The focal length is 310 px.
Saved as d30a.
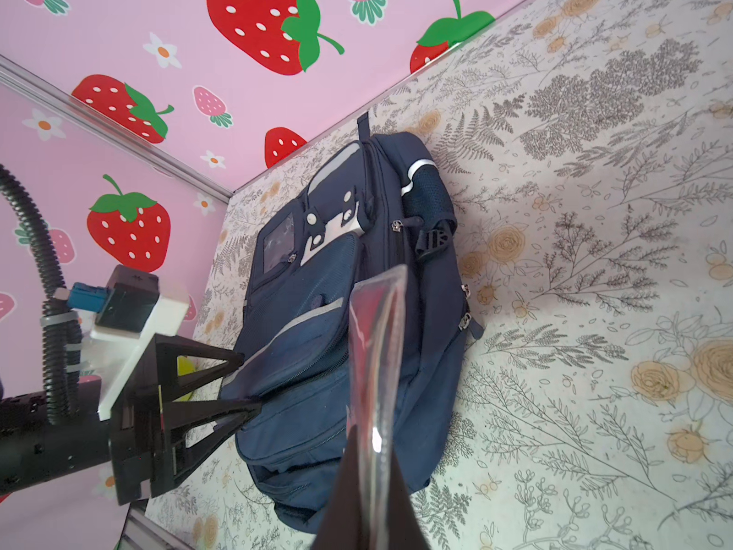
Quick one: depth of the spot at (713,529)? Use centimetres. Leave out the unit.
19.0
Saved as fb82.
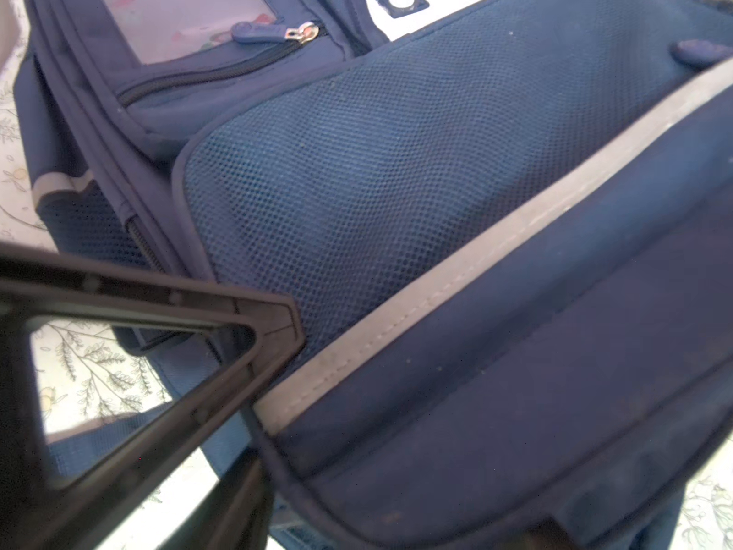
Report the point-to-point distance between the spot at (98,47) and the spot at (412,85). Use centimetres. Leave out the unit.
15.4
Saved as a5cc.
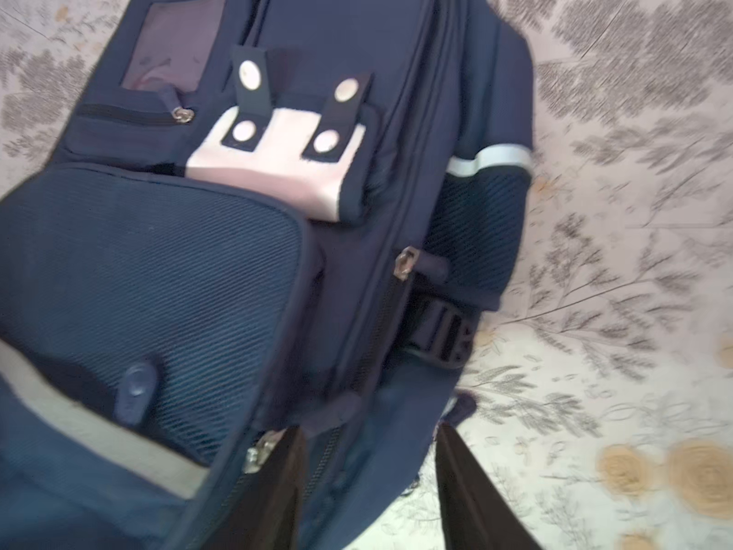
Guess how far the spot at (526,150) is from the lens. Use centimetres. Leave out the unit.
17.1
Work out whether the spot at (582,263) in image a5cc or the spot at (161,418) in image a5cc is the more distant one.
spot at (582,263) in image a5cc
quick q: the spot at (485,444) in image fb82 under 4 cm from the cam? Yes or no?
no
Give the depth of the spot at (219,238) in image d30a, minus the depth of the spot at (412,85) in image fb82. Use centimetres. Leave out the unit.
71.6
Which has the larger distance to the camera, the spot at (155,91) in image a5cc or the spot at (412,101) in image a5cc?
spot at (155,91) in image a5cc
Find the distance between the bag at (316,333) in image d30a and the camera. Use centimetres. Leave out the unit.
26.6
